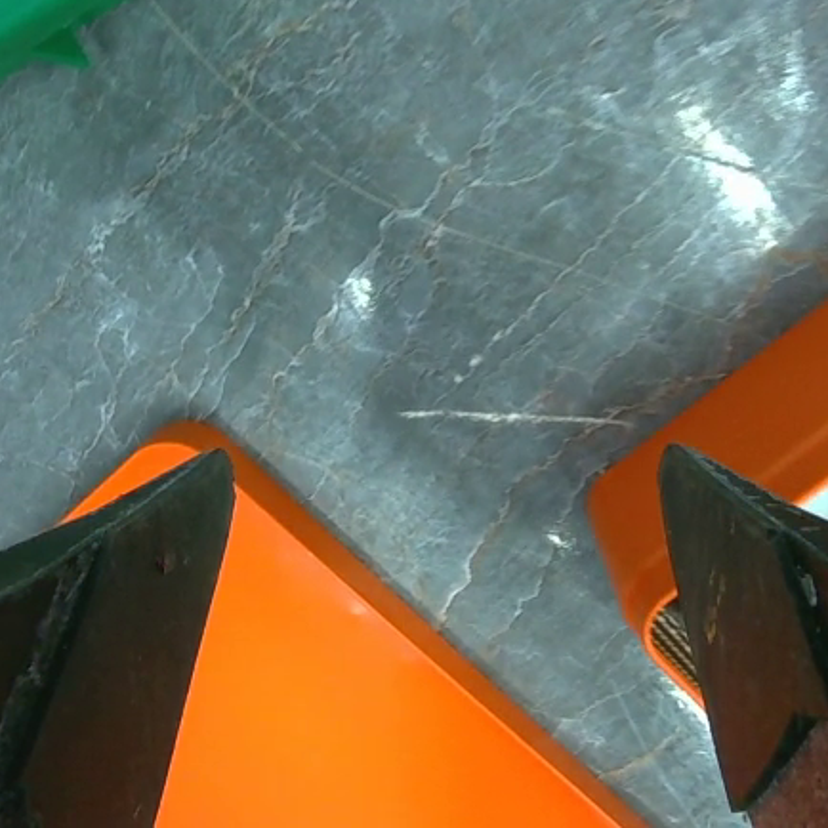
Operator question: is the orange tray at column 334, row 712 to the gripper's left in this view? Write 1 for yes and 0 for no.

1

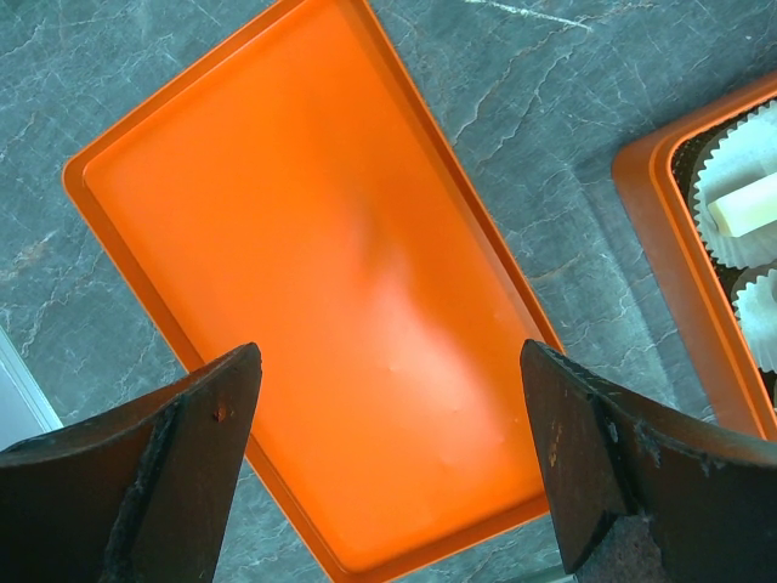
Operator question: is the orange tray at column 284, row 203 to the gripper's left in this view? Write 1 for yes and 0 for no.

1

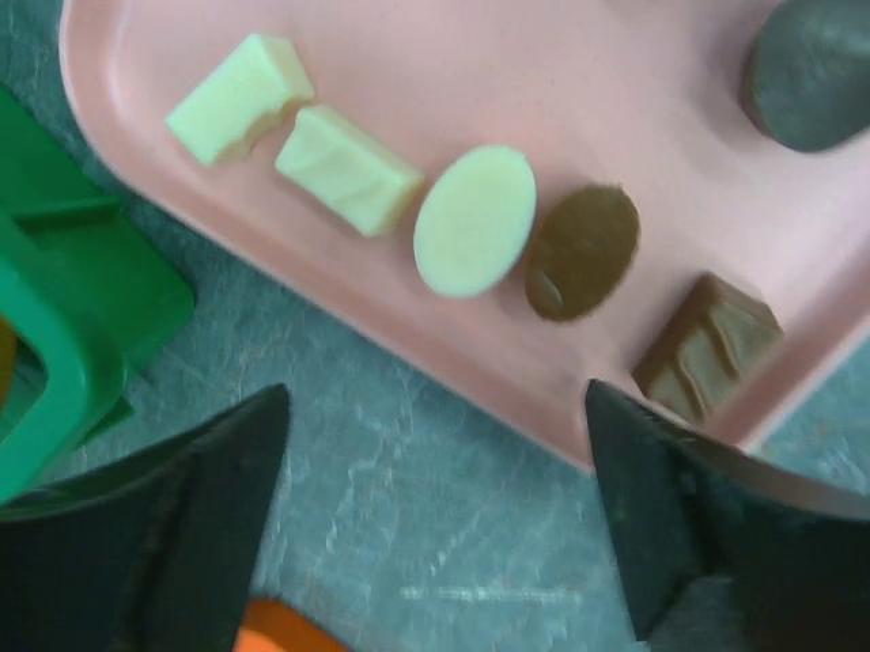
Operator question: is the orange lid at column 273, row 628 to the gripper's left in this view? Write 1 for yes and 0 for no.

1

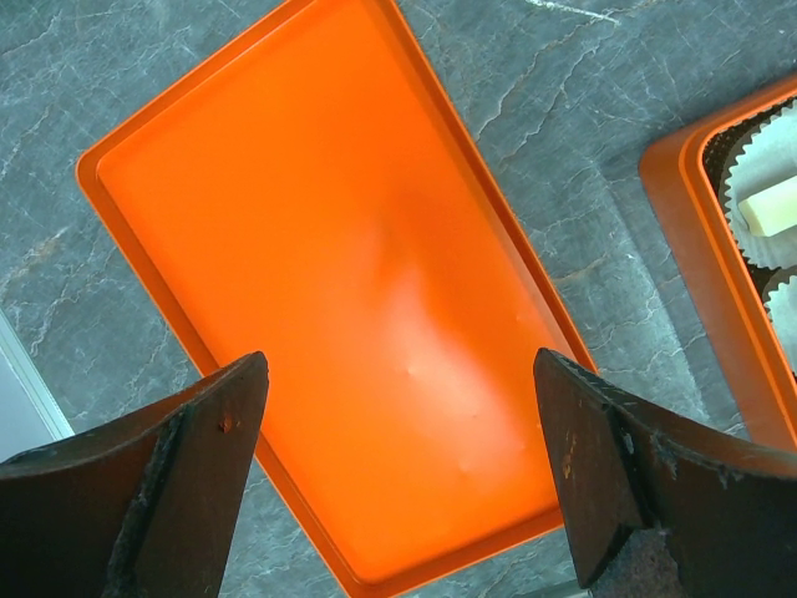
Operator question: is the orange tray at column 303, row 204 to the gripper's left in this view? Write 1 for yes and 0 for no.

1

